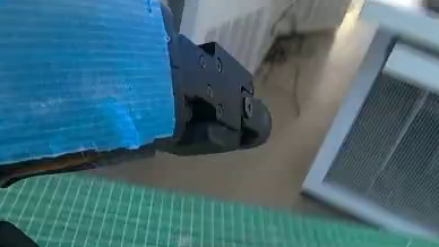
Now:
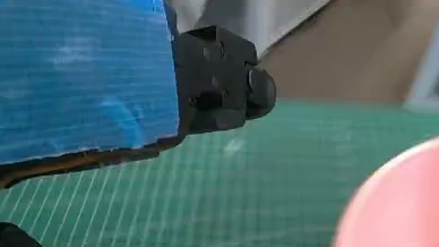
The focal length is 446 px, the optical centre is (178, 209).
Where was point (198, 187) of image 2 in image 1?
out of view
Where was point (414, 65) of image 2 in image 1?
[310, 152]
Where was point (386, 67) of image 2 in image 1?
[287, 150]
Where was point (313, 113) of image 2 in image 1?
[250, 214]
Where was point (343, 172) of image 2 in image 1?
out of view
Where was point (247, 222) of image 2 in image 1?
out of view
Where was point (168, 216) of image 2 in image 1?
out of view
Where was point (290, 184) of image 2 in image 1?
out of view
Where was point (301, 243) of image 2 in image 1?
out of view
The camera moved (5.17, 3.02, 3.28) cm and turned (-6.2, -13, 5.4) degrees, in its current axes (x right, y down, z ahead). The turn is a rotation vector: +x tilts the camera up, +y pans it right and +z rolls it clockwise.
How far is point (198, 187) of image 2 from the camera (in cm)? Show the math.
In image 1: out of view, so can't triangulate
Estimated depth ≈ 33.3 cm
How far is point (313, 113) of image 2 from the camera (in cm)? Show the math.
In image 1: (250, 214)
Lens distortion: small
Corrected for the turn = (250, 214) rotated by (6.2, 13, -5.4) degrees = (358, 152)
Shift in x = 358 − 313 = 45 px
Pixels from centre = 358 − 178 = 180 px
Depth = (focal length × move right − pixels from centre × move ahead) / shift = (446 × 5.17 − 180 × 3.28) / 45 = (2305.82 − 590.4) / 45 = 1715.42 / 45 = 38.1 cm
